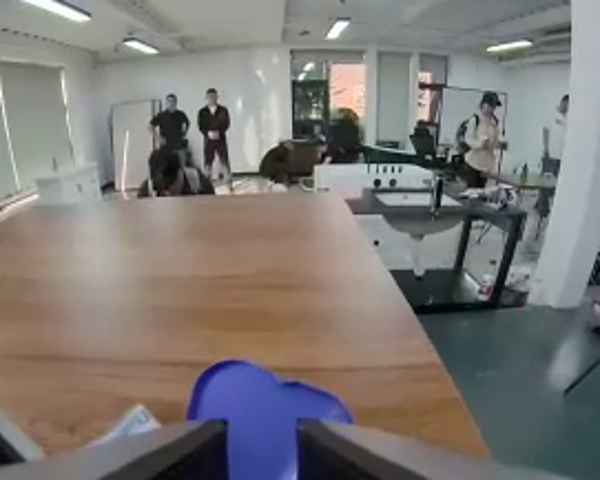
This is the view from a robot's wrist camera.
the spot at (x=357, y=259) observed depth (centimeters) = 51.5
nearer the camera, the spot at (x=532, y=275) or the spot at (x=246, y=213) = spot at (x=246, y=213)
nearer to lens (the spot at (x=3, y=408) / the spot at (x=7, y=370)) = spot at (x=3, y=408)
the spot at (x=200, y=266) depth (centimeters) = 48.8
the spot at (x=490, y=332) camera depth (centimeters) = 157.0
